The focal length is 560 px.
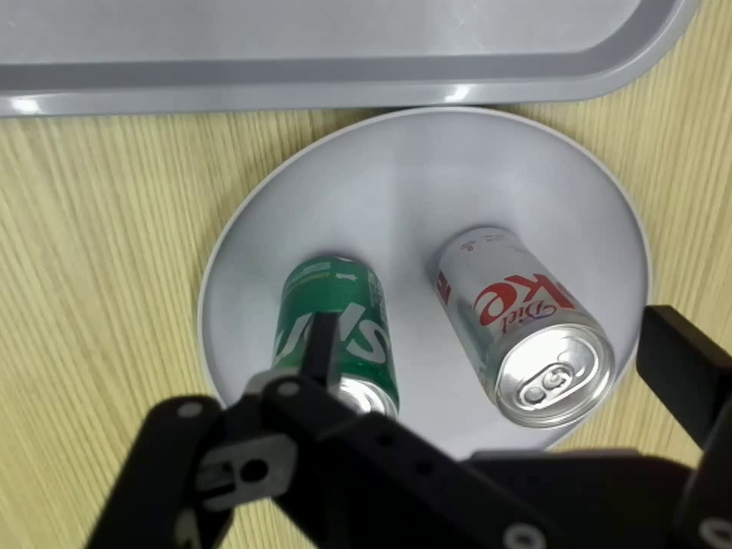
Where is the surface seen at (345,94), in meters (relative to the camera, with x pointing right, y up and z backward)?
(-0.009, 0.083, -0.256)

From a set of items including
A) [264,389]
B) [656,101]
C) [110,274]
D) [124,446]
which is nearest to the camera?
[264,389]

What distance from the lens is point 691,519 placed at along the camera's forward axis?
0.229 ft

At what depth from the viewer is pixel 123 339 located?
32.8cm

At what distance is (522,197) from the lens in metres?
0.302

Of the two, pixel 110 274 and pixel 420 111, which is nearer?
pixel 420 111

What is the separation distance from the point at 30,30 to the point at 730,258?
0.394 metres

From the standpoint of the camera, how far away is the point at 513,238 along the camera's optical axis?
0.300 metres

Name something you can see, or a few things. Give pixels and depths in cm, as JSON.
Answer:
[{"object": "plate", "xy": [418, 174], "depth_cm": 29.2}]

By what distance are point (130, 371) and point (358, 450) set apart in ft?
0.947

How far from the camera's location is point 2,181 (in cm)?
27.9

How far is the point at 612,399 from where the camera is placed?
38.5cm

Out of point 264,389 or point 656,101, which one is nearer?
point 264,389

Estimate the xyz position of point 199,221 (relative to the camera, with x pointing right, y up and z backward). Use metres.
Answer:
(-0.088, 0.028, -0.297)

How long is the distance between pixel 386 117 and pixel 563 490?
0.209 metres

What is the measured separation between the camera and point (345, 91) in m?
0.255

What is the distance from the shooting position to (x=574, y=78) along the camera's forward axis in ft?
0.862

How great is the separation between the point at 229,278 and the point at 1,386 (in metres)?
0.158
